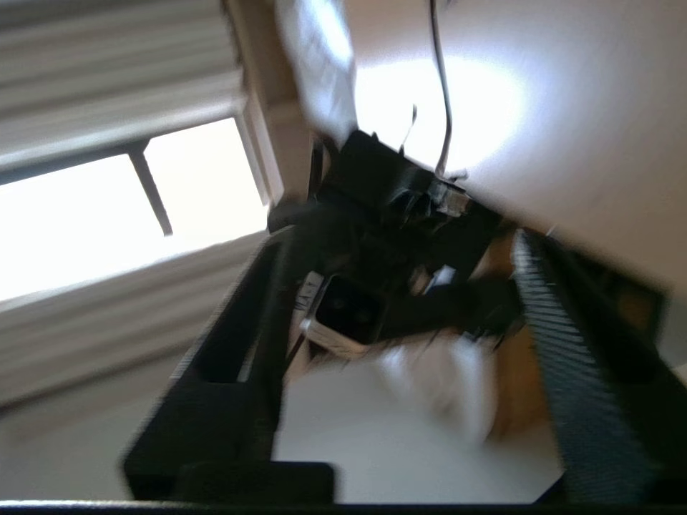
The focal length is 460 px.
What's the camera depth reading for the spot at 378,57, in cm? 97.1 cm
Which one is farther, camera-wise: the spot at 667,96 or the spot at 630,231? the spot at 630,231
The spot at 152,190 nearer to the lens than the spot at 537,425? no
